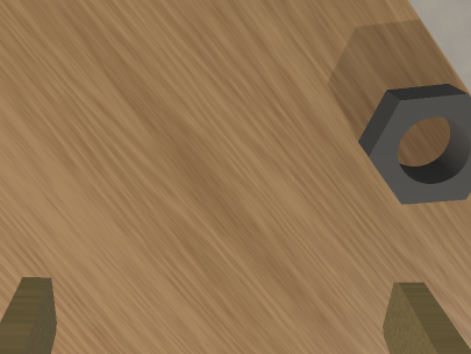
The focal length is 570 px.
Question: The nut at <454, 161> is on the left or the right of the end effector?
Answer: For the nut at <454, 161>, it's right.

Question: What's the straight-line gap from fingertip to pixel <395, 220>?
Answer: 13.2 cm.

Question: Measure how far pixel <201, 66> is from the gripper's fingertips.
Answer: That's about 11.7 cm.

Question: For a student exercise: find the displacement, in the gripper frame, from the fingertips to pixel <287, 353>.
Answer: I'd say 3.8 cm right, 11.0 cm down and 8.8 cm forward.

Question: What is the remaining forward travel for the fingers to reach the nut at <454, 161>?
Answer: Around 8.9 cm forward.

